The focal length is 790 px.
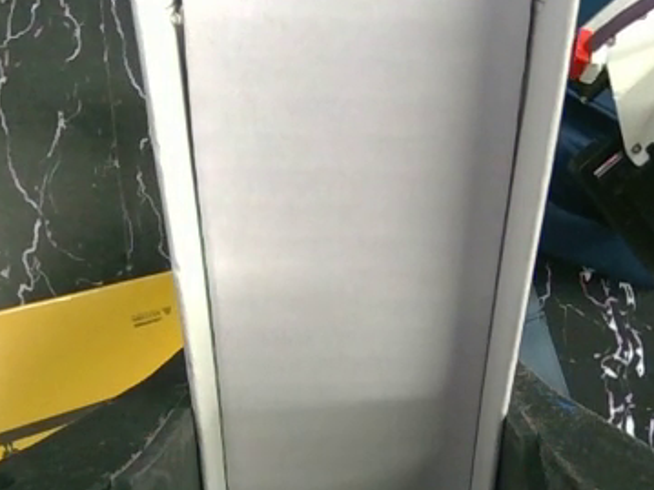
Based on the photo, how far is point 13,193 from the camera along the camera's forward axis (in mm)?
409

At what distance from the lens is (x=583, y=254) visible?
0.541 meters

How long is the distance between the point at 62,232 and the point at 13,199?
0.029 m

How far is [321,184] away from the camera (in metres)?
0.087

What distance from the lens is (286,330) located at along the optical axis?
9.5cm

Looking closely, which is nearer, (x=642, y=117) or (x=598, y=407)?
(x=642, y=117)

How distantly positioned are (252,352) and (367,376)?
0.015 meters

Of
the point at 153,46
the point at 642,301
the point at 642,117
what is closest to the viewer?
the point at 153,46

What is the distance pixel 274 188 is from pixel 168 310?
1.119ft

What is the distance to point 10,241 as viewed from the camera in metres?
0.402

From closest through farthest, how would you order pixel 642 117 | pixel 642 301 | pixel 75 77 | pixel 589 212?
1. pixel 642 117
2. pixel 75 77
3. pixel 589 212
4. pixel 642 301

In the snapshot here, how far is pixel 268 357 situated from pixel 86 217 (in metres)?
0.348

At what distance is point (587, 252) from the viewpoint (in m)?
0.540

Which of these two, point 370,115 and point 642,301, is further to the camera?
point 642,301

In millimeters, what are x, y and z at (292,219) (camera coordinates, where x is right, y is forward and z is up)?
(-4, 89, 3)

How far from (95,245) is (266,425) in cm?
34.0

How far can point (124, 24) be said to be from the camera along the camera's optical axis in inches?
18.11

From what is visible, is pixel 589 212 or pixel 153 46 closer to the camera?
pixel 153 46

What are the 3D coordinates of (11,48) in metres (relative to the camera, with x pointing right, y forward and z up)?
(-0.168, 0.427, 0.105)

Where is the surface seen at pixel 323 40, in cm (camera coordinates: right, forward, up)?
(0.0, 8.0, 2.1)

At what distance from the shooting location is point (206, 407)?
0.099 m

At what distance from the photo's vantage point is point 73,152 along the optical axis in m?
0.429
